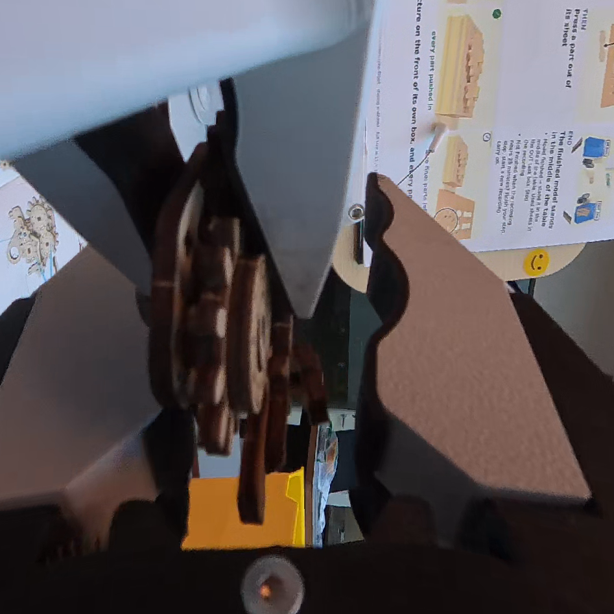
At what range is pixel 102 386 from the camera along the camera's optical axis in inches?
3.03

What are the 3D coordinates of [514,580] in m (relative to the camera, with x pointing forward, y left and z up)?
(0.057, -0.020, -0.026)

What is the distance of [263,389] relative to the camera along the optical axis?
0.250 ft

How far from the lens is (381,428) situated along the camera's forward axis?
0.075 m

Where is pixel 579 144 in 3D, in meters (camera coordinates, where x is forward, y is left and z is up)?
(0.408, -0.213, 0.131)

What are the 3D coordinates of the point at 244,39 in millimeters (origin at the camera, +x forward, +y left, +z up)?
(37, 5, 20)

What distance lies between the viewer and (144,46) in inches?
1.06

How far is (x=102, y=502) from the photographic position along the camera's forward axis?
0.226 feet

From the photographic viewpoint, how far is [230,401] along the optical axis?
63 millimetres

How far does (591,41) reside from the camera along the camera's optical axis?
375mm

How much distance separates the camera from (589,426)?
75 mm

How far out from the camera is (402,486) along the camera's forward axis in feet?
0.254
